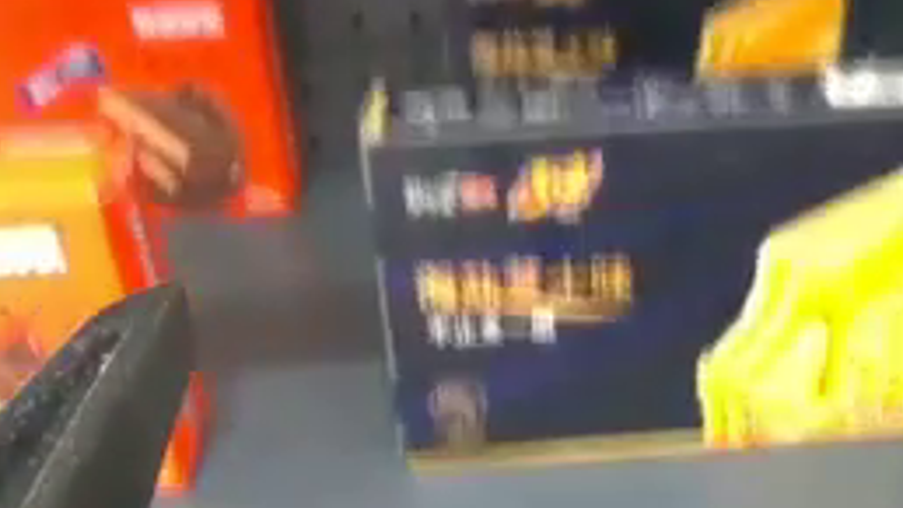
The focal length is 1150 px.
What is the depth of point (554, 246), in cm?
30.1
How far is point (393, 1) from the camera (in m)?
0.491
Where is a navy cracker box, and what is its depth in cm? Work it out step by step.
Location: (673, 246)
Edges: (673, 83), (693, 447)
Apparent size = √((693 - 673)² + (447 - 83)²) = 365 px
Actual size ≈ 10.6 cm
Distance = focal length · actual size / apparent size = 1150 · 10.6 / 365 = 33.4 cm
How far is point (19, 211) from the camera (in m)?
0.281
